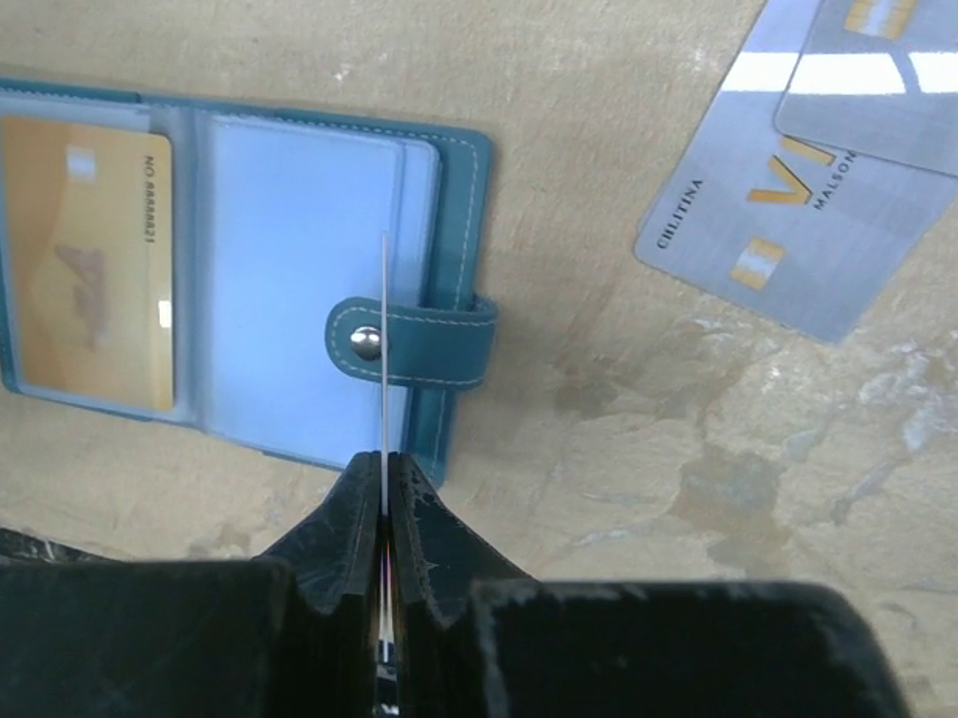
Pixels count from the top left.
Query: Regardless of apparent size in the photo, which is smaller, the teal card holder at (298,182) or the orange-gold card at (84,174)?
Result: the orange-gold card
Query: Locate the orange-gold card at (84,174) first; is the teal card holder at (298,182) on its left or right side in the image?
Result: right
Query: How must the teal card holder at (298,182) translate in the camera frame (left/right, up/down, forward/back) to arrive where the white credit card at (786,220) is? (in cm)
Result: 11.7 cm right, 1.4 cm down, 2.1 cm back
